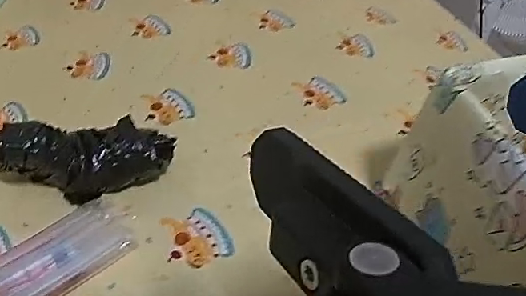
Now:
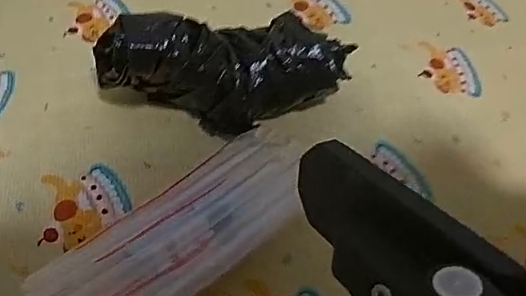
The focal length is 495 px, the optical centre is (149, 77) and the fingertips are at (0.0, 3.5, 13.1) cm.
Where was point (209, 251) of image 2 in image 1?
[54, 277]
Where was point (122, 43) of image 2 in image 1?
[2, 143]
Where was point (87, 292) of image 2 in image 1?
out of view
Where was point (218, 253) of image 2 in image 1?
[60, 279]
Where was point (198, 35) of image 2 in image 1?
[53, 137]
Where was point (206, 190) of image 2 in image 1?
[55, 238]
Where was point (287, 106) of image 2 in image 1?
[122, 183]
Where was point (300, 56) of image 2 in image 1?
[127, 149]
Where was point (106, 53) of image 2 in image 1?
out of view
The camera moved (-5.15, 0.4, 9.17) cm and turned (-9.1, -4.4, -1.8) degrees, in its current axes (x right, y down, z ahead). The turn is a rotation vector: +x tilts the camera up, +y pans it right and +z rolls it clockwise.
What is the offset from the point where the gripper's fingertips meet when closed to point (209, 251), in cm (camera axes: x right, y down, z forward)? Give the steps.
Match in image 1: (54, 277)
Lens distortion: too large to triangulate
Depth ~ 14.7 cm
Right of the camera ~ 1.9 cm
Down from the camera ~ 5.4 cm
From the fingertips = (right, down, depth) - fingertips = (1.9, 5.4, 14.7) - (0.0, 3.5, 13.1) = (1.9, 1.9, 1.6) cm
Would closing now pinch that exact spot? no
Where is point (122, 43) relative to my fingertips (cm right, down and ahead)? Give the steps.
Match in image 1: (2, 143)
Lens distortion: too large to triangulate
Depth ~ 17.9 cm
Right of the camera = (x - centre x) * depth / focal length = (122 - 149) * 17.9 / 495 = -1.0 cm
Down from the camera = (y - centre y) * depth / focal length = (43 - 77) * 17.9 / 495 = -1.2 cm
From the fingertips = (right, down, depth) - fingertips = (-1.0, -1.2, 17.9) - (0.0, 3.5, 13.1) = (-1.0, -4.7, 4.8) cm
Would closing now pinch that exact spot? no
